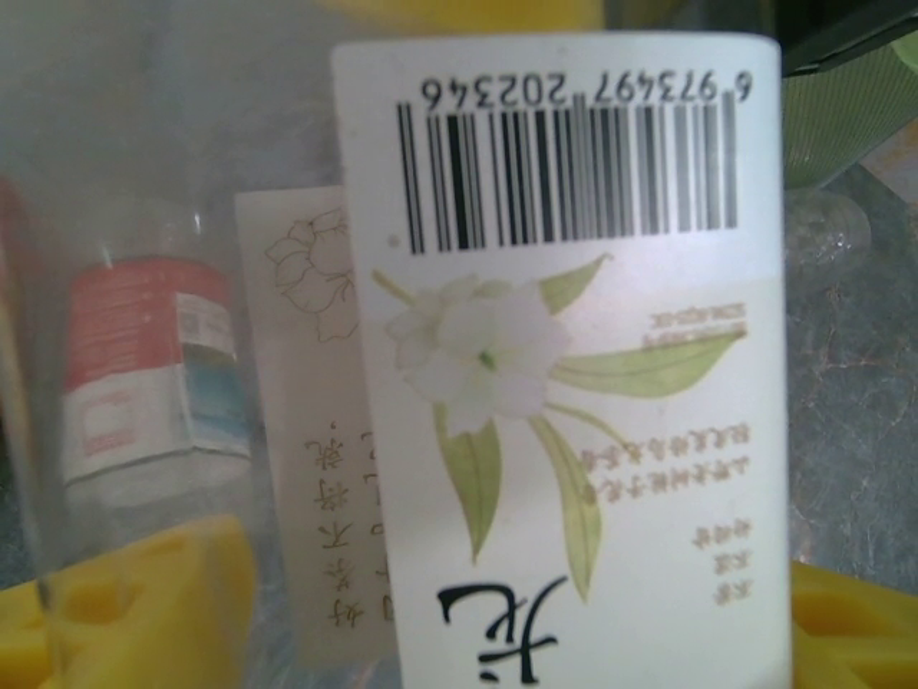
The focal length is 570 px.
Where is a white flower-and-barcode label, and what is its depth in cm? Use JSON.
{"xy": [565, 197], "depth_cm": 5.2}
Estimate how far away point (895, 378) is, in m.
0.378
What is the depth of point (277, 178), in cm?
34.3
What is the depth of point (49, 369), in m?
0.260
